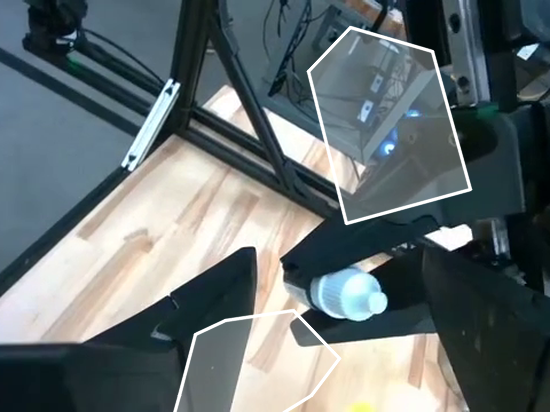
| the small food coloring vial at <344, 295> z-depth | 4 inches |
